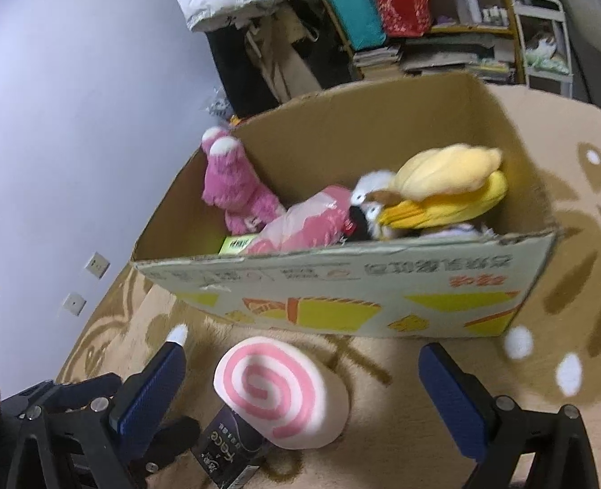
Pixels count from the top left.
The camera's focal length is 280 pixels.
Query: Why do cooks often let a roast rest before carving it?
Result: Resting lets the juices settle back through the meat, so less runs out when it is cut.
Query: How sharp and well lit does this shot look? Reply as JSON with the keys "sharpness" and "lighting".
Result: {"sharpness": "slightly soft", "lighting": "soft and fairly even indoor light"}
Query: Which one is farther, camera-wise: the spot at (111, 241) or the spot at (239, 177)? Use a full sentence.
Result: Checking the spot at (111, 241) against the spot at (239, 177), the farther from the camera turns out to be the spot at (111, 241).
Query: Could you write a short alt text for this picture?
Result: A robot gripper hovers over a pink-and-white swirl toy and a dark packet, with an open cardboard box of soft toys behind them.
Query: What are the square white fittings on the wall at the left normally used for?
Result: Plugging in electrical devices
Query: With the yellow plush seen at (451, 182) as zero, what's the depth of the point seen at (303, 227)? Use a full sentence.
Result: The point seen at (303, 227) sits deeper in the scene than the yellow plush seen at (451, 182), by 4.5 inches.
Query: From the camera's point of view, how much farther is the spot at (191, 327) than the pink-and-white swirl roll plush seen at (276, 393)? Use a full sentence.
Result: The additional distance from the camera to the spot at (191, 327), beyond the pink-and-white swirl roll plush seen at (276, 393), is 5.0 inches.
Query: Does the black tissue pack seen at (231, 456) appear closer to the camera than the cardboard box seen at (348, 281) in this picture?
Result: No.
